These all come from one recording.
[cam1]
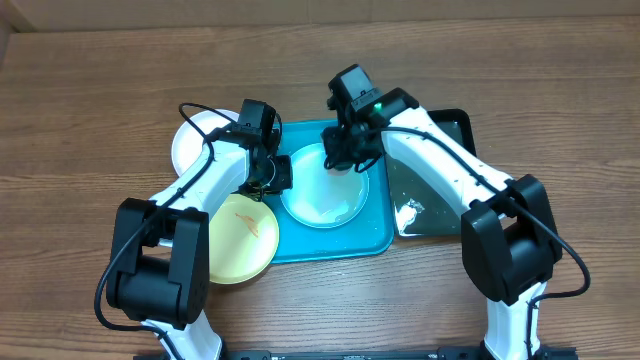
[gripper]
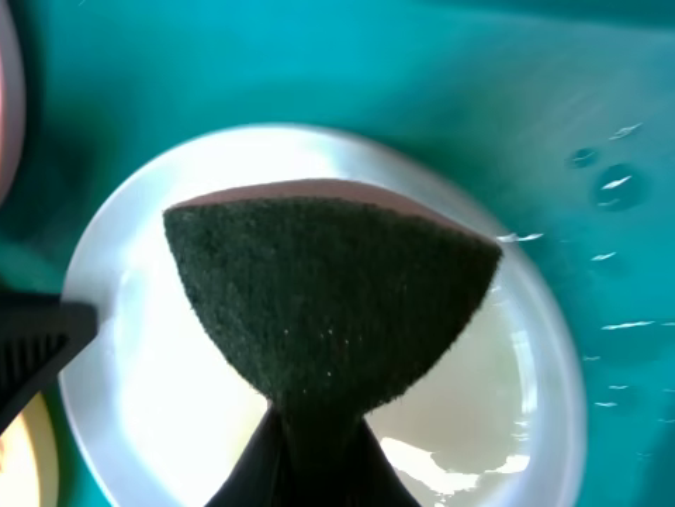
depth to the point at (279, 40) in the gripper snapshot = 0.153 metres.
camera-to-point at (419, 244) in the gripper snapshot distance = 0.071 metres.
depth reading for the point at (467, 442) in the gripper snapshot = 0.164 metres.
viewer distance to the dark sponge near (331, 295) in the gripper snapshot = 0.071 metres.
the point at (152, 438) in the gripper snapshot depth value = 0.197 metres.
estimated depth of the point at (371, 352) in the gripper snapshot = 0.072 metres.
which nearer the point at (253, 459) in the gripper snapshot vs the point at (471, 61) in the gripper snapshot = The point at (253, 459) in the gripper snapshot.
